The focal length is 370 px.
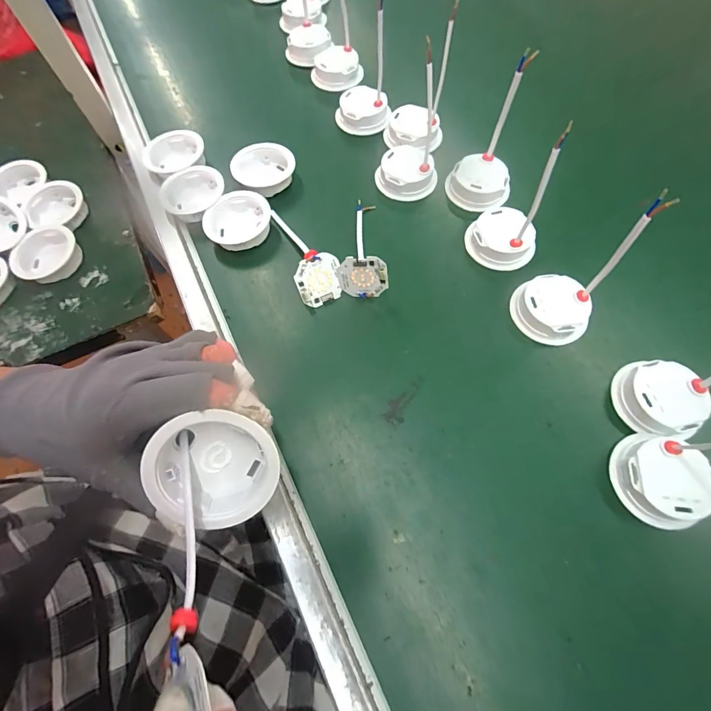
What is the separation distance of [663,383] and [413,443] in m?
0.216

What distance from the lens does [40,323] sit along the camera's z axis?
0.414m

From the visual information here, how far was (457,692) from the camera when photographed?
0.254m

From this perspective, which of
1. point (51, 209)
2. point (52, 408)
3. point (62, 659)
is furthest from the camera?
point (51, 209)

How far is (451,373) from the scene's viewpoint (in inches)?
13.80

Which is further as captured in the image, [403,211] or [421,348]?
[403,211]

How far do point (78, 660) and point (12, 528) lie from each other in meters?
0.116

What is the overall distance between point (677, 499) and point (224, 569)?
0.397 meters

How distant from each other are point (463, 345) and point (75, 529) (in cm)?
37.6

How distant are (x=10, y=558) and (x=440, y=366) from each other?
37.5 cm

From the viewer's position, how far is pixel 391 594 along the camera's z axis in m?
0.279

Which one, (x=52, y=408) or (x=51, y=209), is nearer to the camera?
(x=52, y=408)

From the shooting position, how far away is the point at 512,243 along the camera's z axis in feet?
1.238

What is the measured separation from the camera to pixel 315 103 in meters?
0.536

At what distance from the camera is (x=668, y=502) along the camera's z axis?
27.9 cm

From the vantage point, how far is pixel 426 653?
0.865 feet

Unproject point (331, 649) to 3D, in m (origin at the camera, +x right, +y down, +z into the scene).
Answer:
(-0.017, 0.205, 0.261)

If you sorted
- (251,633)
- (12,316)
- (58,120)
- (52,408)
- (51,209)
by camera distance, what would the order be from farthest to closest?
(58,120)
(51,209)
(12,316)
(251,633)
(52,408)

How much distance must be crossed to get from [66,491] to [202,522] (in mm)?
226

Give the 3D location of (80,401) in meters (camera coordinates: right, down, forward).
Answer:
(-0.145, 0.024, 0.197)

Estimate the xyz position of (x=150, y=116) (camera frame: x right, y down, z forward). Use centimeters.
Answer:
(-30.7, -35.8, 56.1)

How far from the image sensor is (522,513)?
11.74 inches

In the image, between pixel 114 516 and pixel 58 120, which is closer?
pixel 114 516
